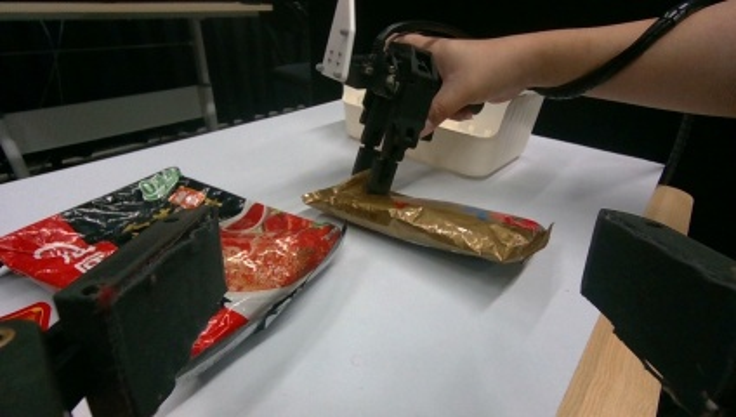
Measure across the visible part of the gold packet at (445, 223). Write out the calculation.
Actual span ≈ 17.9 cm
Endpoints: (326, 189), (536, 250)
Apparent span = √((536 - 326)² + (250 - 189)²) = 219 px
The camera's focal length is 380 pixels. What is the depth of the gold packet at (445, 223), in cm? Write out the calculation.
Distance from the camera = focal length × actual span / apparent span = 380 × 17.9 / 219 = 31.1 cm
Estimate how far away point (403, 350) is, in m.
0.221
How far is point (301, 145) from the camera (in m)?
0.499
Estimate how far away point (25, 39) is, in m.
1.413
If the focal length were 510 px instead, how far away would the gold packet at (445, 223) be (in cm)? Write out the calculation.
Distance from the camera = focal length × actual span / apparent span = 510 × 17.9 / 219 = 41.7 cm
